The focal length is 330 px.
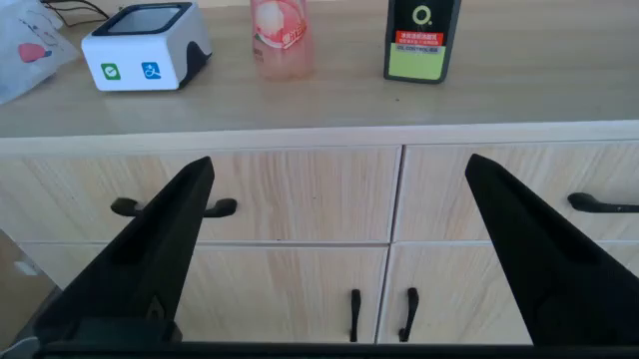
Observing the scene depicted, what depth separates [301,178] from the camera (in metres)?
0.337

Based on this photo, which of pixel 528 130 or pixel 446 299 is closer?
pixel 528 130

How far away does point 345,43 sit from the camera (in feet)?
1.538

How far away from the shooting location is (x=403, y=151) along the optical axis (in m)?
0.315

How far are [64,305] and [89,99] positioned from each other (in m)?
0.377

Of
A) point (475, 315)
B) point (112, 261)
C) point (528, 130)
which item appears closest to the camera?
point (112, 261)

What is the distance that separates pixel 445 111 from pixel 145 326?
30.9 cm

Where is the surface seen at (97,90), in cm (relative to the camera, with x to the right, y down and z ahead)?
(-25.5, -10.3, 37.8)

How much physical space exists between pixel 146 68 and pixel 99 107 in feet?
0.212

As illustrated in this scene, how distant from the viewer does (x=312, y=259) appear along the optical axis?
42.0 centimetres

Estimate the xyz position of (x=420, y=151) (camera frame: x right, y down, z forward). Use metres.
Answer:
(0.098, -0.027, 0.314)

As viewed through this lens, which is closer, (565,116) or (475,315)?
(565,116)

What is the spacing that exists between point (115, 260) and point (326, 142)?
24.2 centimetres

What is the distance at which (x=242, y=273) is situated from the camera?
0.438 metres

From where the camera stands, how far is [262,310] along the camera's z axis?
0.501 m

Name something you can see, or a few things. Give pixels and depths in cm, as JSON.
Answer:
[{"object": "scanner", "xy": [147, 45], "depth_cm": 32.9}]

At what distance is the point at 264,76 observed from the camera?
0.371 m

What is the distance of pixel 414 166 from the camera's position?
1.075 ft
